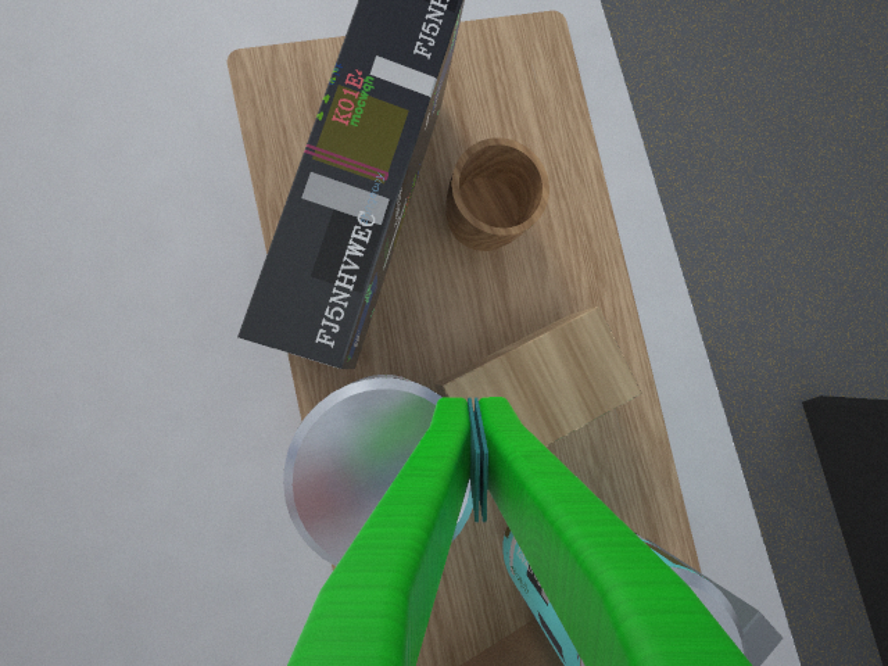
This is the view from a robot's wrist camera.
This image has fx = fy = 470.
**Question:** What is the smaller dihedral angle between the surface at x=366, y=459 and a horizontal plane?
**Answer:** 0°

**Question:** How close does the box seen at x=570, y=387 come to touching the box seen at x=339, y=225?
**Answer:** 5 cm

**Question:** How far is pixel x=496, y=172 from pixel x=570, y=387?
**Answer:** 14 cm

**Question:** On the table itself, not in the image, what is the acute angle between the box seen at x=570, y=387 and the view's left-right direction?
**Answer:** 26°

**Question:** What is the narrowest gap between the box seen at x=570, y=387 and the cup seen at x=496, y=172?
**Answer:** 6 cm

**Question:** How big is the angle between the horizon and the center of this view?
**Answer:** 82°

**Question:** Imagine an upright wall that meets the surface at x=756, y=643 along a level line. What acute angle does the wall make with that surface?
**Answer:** 90°

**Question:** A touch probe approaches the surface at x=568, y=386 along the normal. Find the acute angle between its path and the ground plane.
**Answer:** 90°

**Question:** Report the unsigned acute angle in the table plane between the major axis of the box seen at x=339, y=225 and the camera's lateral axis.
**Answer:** 73°

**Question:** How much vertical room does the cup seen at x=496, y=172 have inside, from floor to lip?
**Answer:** 4 cm

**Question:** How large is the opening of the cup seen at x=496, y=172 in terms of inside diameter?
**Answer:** 5 cm

